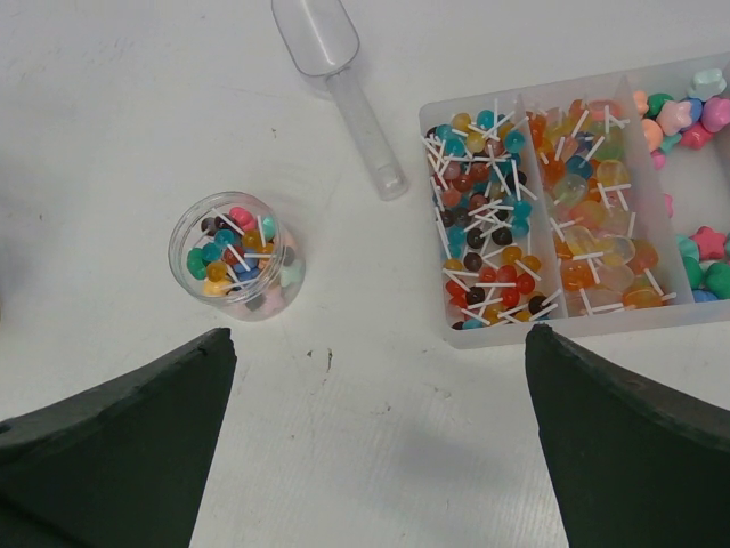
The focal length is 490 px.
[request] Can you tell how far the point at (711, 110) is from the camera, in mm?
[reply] 329
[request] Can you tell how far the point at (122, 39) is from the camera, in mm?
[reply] 539
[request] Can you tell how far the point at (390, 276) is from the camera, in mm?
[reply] 375
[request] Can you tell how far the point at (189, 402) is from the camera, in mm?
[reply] 116
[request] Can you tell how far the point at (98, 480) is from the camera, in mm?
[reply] 80
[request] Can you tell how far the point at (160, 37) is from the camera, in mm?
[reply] 528
